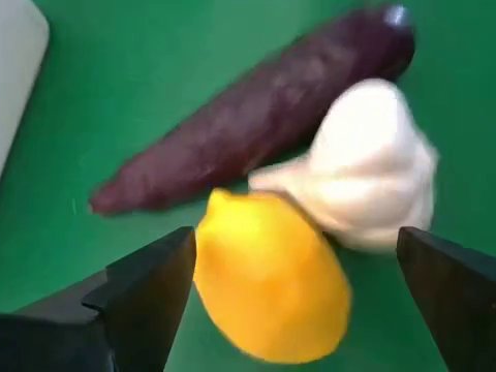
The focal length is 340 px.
Query: distance gripper fingertips→the white garlic bulb @ (360, 181) (m)? Just the number.
Result: 0.030
Query: Specify the displacement of the fingertips to the purple eggplant @ (262, 115), resolved along the gripper's left-right, up-down and forward-back axes. Answer in m. Just the number. Use signs: + is right and down and forward.
Result: -0.012, -0.037, +0.042
Query: What is the separation between the fingertips and the yellow lemon-like fruit @ (270, 279) (m)? Just the number.
Result: 0.014
